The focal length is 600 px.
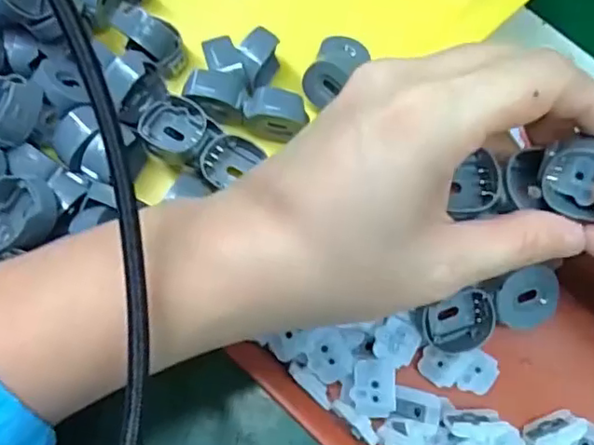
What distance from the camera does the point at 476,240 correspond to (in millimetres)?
178

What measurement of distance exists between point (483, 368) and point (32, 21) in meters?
0.233

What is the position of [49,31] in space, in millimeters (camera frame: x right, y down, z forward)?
(-105, -81, 262)

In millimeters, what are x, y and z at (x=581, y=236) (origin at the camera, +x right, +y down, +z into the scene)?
(92, 5, 190)

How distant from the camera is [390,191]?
6.23 inches

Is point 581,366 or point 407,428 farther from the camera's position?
point 581,366

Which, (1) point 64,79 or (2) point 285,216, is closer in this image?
(2) point 285,216

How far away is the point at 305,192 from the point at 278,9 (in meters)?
0.169

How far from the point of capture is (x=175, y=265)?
170mm

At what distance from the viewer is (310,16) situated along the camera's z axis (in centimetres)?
30.1

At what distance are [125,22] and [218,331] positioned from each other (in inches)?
6.39

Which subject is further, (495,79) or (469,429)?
(469,429)

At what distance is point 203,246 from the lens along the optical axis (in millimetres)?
171

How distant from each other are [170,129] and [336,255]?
0.127 meters

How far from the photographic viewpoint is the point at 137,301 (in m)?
0.154

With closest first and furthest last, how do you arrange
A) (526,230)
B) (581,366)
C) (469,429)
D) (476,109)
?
(476,109) < (526,230) < (469,429) < (581,366)

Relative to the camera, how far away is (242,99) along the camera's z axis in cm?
26.6

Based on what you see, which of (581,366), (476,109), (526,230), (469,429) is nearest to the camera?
(476,109)

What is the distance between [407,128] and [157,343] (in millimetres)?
89

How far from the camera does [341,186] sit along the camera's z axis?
0.536ft

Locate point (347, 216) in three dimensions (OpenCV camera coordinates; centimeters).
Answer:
(1.4, -0.2, 16.3)

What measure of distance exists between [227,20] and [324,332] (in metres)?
0.166

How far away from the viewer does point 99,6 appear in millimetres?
285
